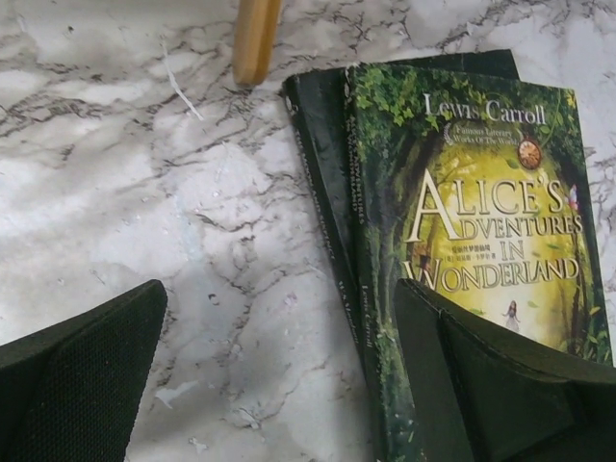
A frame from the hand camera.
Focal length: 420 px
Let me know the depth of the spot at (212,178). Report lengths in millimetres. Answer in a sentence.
From where the picture was taken, the spot at (212,178) is about 195 millimetres away.
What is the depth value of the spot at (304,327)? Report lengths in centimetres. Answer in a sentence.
The estimated depth of the spot at (304,327) from the camera is 20.4 centimetres.
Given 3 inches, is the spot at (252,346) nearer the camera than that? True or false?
false
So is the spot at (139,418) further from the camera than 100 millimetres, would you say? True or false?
true
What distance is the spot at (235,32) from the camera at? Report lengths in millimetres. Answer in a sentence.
Along the camera's viewing axis, the spot at (235,32) is 208 millimetres out.
